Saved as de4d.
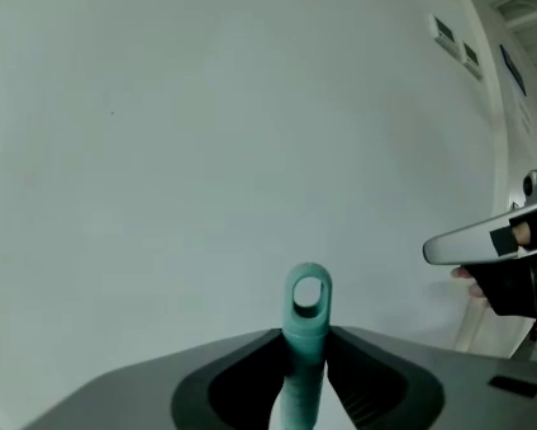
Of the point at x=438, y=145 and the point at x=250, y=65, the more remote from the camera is the point at x=438, y=145.
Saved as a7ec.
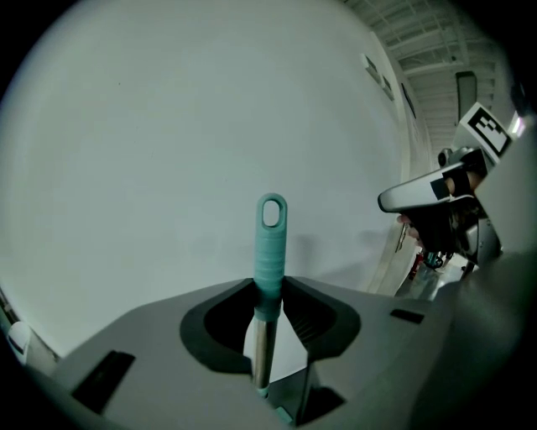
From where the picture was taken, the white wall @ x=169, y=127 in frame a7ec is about 9.7 cm away.
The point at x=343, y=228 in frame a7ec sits 22.8 cm from the camera.
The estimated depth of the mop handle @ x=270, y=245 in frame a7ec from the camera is 8.9 cm.
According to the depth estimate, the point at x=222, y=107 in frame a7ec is 11.4 cm from the camera.
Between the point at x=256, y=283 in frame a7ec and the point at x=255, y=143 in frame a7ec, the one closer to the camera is the point at x=256, y=283 in frame a7ec.
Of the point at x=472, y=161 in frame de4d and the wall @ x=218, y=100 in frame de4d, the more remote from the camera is the point at x=472, y=161 in frame de4d.
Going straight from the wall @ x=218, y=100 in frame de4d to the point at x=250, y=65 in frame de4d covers 6.2 cm.
